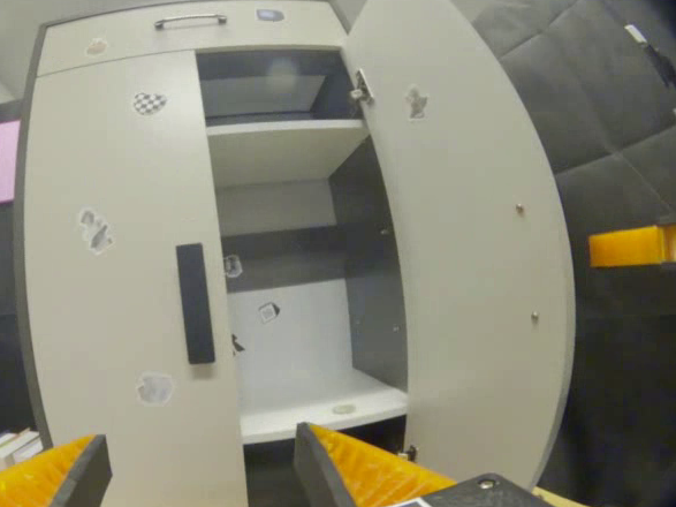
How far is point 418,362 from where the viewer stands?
485mm

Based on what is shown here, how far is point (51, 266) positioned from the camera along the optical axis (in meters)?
0.343

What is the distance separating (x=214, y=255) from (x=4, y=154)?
37.79 inches

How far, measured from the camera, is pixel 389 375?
0.603m

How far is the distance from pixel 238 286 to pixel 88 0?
216.6 cm

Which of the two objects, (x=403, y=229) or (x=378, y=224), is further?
(x=378, y=224)

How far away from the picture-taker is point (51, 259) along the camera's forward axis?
1.127 ft

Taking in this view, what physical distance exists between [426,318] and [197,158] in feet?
1.207

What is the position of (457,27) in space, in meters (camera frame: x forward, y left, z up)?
(0.294, -0.149, 0.245)

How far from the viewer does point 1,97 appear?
1568mm

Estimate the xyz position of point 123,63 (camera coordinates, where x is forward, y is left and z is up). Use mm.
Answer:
(407, 283, 327)

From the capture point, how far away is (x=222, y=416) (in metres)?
0.378

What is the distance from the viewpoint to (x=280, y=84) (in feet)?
2.115

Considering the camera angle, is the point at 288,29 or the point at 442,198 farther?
the point at 288,29

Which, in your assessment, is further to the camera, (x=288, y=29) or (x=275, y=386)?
(x=275, y=386)

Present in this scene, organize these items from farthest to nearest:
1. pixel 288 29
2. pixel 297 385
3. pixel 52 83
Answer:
pixel 297 385 > pixel 288 29 > pixel 52 83

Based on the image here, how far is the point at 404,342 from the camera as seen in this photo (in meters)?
0.549

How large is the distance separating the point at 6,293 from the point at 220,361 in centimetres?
79.3

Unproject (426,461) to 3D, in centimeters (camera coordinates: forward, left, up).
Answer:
(43.6, -15.6, -31.5)

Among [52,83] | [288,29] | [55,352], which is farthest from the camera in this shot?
[288,29]

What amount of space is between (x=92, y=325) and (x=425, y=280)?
0.415 m

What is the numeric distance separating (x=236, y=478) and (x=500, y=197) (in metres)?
0.460

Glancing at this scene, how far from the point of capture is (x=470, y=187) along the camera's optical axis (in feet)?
1.185
